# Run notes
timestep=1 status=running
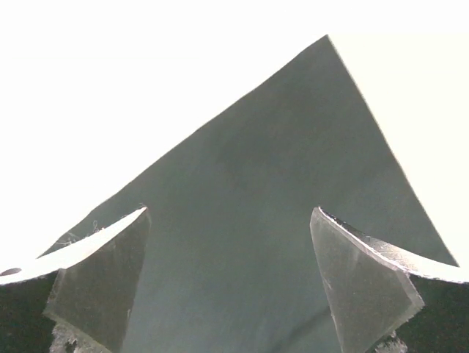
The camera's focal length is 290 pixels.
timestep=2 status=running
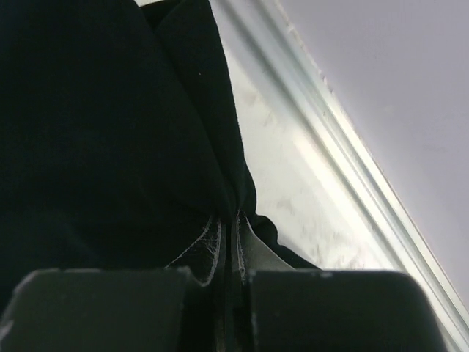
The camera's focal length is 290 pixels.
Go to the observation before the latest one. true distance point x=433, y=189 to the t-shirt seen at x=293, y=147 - 3.7 inches
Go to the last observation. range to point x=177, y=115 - 6.3 inches
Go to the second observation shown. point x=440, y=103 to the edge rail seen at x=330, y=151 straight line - 2.9 inches
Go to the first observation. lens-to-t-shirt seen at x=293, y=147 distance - 8.1 inches
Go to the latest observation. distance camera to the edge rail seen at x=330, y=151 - 8.5 inches
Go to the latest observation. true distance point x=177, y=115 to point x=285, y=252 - 4.7 inches
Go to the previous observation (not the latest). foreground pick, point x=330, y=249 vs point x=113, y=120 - point x=330, y=249
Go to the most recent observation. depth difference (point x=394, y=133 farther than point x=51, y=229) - 2.3 inches
